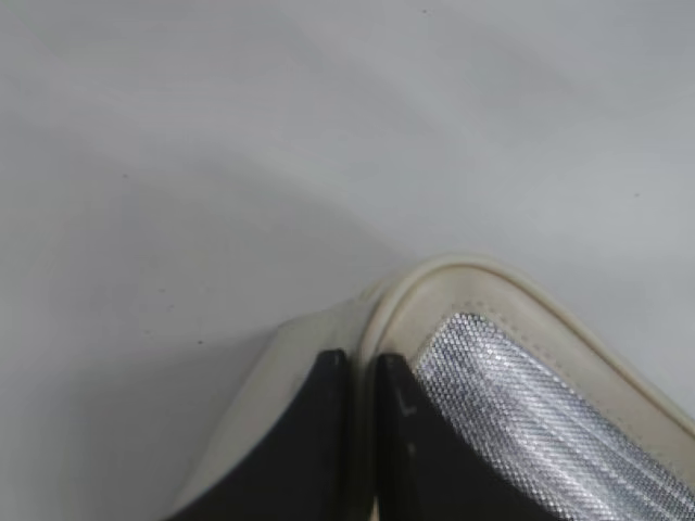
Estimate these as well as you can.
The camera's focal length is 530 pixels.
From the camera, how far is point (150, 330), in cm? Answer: Around 24.6 cm.
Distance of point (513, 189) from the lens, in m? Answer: Roughly 0.302 m.
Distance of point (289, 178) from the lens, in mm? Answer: 274 mm or so.
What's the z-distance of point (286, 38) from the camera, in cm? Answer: Somewhere near 28.8 cm.
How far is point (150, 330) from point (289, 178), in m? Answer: About 0.099 m, straight-line.
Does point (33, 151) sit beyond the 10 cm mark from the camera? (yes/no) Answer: yes
